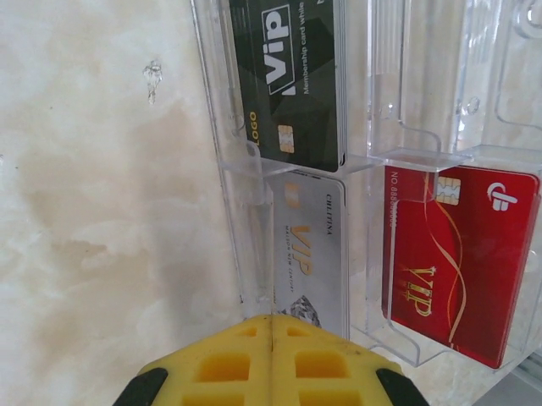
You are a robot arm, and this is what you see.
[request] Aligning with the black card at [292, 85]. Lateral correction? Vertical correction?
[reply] Right by 1 centimeter and up by 6 centimeters.
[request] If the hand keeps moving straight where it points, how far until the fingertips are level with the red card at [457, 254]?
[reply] Around 5 centimeters.
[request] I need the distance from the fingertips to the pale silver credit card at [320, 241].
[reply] Around 6 centimeters.
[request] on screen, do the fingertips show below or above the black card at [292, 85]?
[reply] The fingertips appear below the black card at [292, 85] in the image.
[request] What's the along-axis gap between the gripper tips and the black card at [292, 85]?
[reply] Around 6 centimeters.
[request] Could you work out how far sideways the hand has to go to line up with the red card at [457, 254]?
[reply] Right by 8 centimeters.
